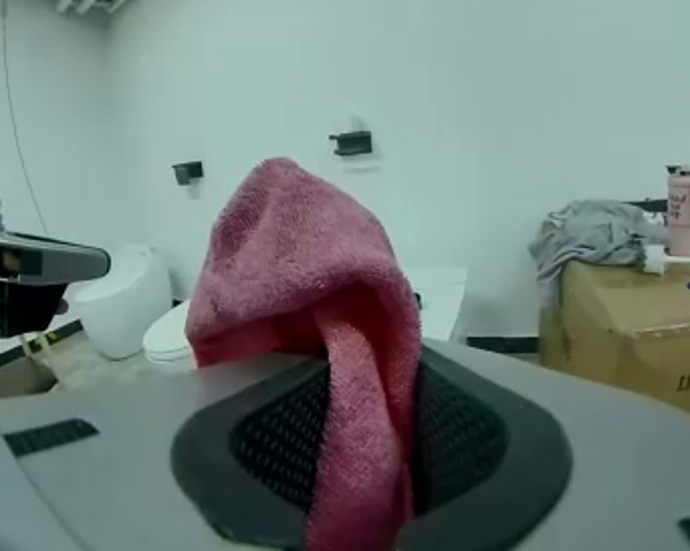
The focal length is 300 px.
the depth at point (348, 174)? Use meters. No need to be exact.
1.34 m
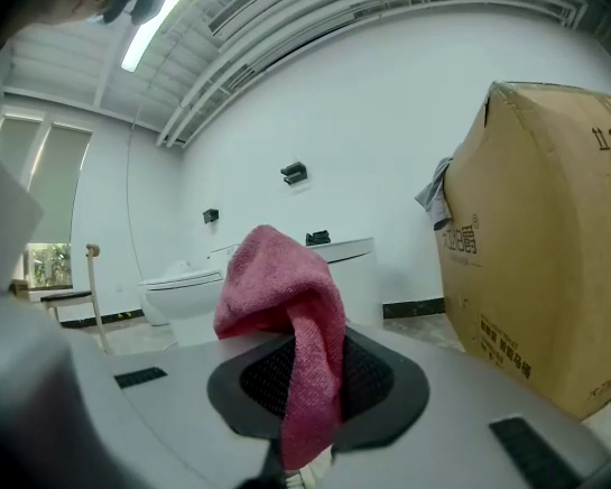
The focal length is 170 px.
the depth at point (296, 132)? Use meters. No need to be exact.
1.19 m
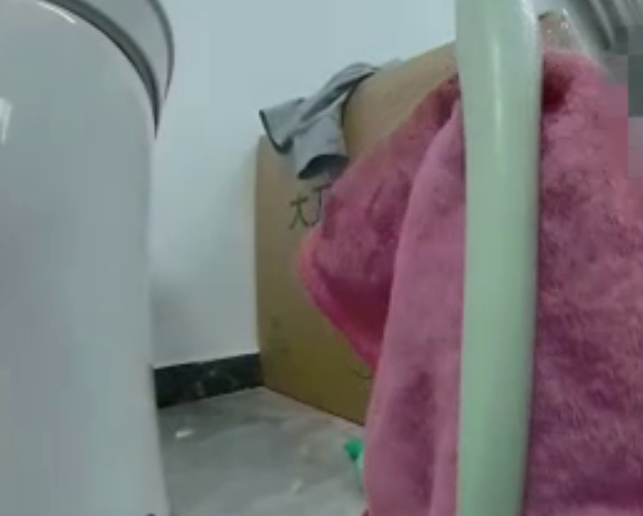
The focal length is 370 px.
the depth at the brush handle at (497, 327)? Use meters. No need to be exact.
0.08 m
